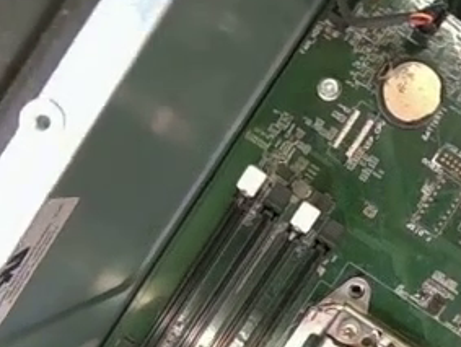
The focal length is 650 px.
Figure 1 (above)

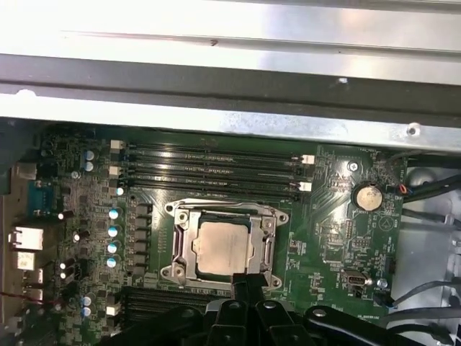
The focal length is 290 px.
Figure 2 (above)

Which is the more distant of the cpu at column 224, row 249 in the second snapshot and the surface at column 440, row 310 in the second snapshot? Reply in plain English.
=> As for the cpu at column 224, row 249 in the second snapshot and the surface at column 440, row 310 in the second snapshot, the farther away is the cpu at column 224, row 249 in the second snapshot.
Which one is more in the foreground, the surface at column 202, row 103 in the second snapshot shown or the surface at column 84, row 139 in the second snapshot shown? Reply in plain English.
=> Looking at the surface at column 202, row 103 in the second snapshot shown and the surface at column 84, row 139 in the second snapshot shown, what sits nearer the lens is the surface at column 202, row 103 in the second snapshot shown.
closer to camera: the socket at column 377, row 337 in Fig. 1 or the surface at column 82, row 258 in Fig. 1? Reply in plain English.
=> Between the socket at column 377, row 337 in Fig. 1 and the surface at column 82, row 258 in Fig. 1, the one that comes first in depth is the surface at column 82, row 258 in Fig. 1.
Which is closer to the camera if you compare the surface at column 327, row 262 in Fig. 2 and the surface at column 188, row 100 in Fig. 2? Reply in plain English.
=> Between the surface at column 327, row 262 in Fig. 2 and the surface at column 188, row 100 in Fig. 2, the one closer to the camera is the surface at column 188, row 100 in Fig. 2.
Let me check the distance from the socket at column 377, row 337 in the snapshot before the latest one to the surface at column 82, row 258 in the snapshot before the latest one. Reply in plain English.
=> The 3D distance between the socket at column 377, row 337 in the snapshot before the latest one and the surface at column 82, row 258 in the snapshot before the latest one comes to 0.110 metres.
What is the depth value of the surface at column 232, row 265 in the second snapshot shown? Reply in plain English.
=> The z-distance from the camera to the surface at column 232, row 265 in the second snapshot shown is 0.235 metres.
